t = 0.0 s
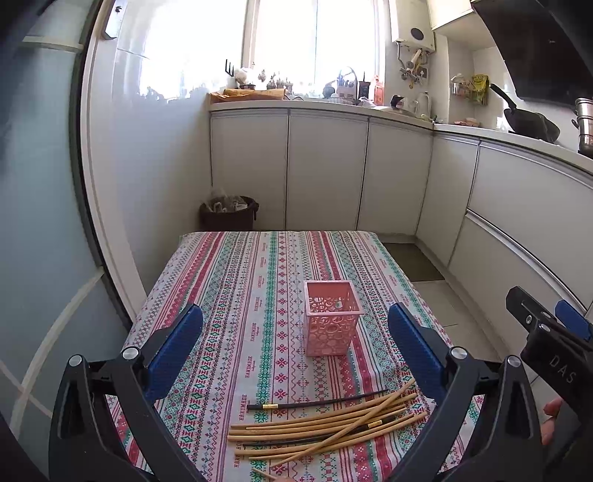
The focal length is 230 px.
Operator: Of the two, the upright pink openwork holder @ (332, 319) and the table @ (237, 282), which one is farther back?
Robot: the table
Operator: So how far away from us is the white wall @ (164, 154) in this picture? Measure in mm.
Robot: ~622 mm
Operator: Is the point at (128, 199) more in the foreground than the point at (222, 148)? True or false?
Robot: true
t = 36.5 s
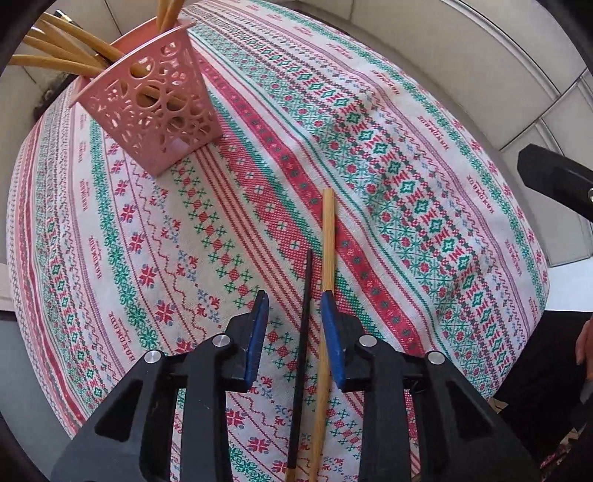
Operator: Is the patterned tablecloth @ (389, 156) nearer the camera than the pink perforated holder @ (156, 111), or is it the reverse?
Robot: the pink perforated holder
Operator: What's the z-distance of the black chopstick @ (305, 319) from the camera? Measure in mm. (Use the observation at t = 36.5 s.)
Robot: ~119 mm
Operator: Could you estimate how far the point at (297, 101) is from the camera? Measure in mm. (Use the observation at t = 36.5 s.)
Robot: ~155 mm
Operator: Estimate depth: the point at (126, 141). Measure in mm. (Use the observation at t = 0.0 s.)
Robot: ~415 mm
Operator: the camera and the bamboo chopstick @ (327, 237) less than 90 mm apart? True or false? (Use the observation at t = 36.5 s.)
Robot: false
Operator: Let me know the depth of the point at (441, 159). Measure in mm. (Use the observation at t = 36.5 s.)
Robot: ~146 mm
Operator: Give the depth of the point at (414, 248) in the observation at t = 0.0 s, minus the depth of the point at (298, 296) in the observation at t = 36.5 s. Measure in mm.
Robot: 1167 mm
